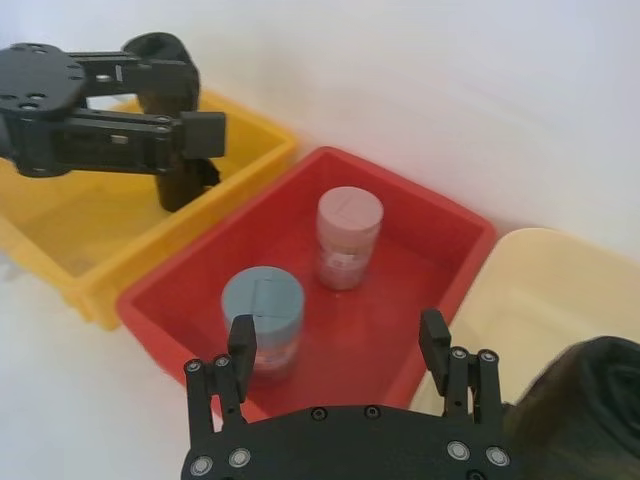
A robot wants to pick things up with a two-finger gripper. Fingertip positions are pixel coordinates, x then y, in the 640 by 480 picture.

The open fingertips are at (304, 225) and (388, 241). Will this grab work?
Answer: Yes

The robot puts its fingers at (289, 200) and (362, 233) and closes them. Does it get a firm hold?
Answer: No

